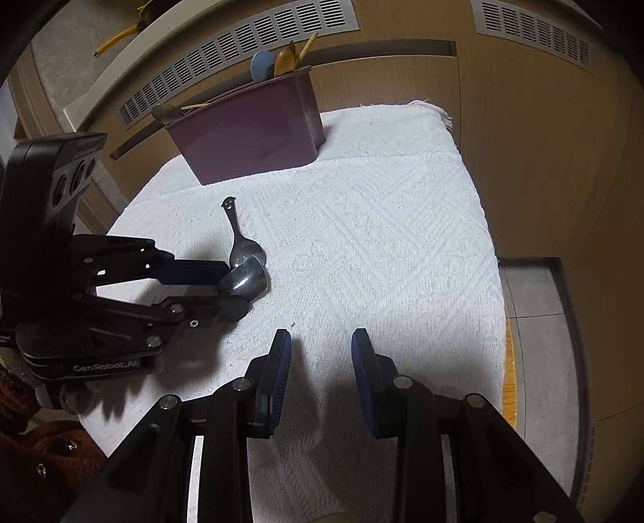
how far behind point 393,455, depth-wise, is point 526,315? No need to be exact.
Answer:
~0.46 metres
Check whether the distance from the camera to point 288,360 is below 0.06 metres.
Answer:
No
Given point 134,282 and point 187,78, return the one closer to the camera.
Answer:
Point 134,282
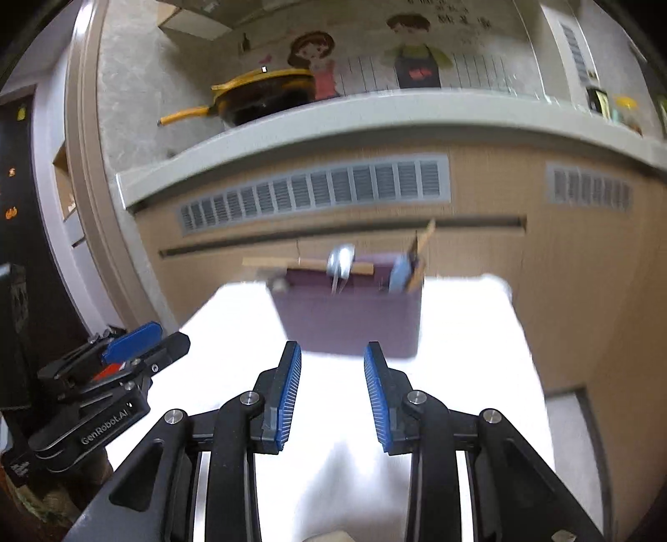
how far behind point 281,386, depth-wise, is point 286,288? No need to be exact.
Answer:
~0.22 metres
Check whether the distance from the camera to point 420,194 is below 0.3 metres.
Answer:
No
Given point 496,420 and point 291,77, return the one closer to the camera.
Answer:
Point 496,420
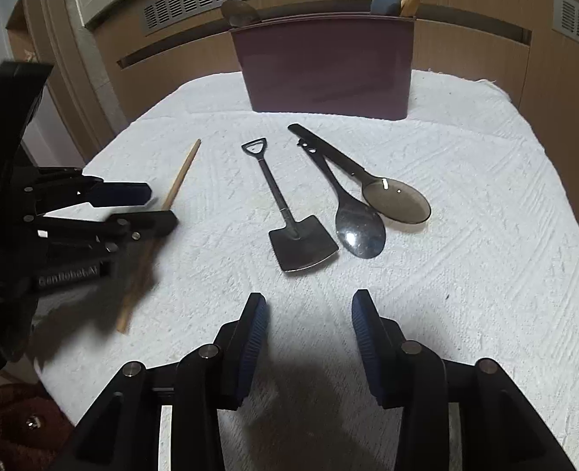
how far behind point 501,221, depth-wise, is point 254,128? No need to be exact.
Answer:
~0.12 metres
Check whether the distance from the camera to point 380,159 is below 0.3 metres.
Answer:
Yes
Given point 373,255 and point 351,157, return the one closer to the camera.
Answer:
Point 373,255
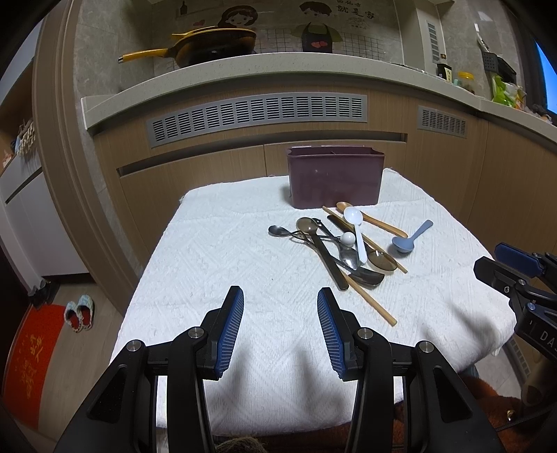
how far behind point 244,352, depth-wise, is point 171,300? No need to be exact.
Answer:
~0.06 metres
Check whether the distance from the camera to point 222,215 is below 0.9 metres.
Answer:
Yes
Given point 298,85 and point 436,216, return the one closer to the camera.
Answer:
Point 436,216
